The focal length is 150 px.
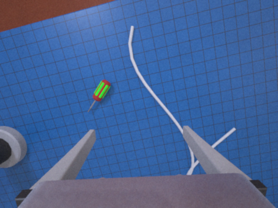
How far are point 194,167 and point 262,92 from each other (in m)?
0.206

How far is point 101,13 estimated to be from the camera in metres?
0.278

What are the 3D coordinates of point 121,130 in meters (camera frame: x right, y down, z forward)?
(-0.039, 0.056, 0.323)

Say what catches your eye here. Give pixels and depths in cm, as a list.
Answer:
- screwdriver [100, 91]: 28.8 cm

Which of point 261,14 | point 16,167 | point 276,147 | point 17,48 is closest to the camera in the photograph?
point 261,14

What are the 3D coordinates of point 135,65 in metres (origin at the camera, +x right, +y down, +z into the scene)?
(-0.007, -0.075, 0.290)

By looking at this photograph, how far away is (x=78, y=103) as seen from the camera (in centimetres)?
31.3

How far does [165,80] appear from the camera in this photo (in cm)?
29.9

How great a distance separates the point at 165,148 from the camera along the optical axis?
0.329 meters

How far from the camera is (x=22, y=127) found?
0.327m

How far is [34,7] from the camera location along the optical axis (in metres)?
1.046

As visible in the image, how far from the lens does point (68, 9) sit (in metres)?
1.043

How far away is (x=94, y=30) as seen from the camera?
284 millimetres

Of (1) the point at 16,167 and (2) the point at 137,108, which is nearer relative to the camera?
(2) the point at 137,108

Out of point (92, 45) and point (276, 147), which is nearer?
point (92, 45)

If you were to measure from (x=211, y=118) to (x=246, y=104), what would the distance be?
0.071 meters

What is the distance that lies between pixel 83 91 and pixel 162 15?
210 mm

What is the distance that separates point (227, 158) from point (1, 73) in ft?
1.658
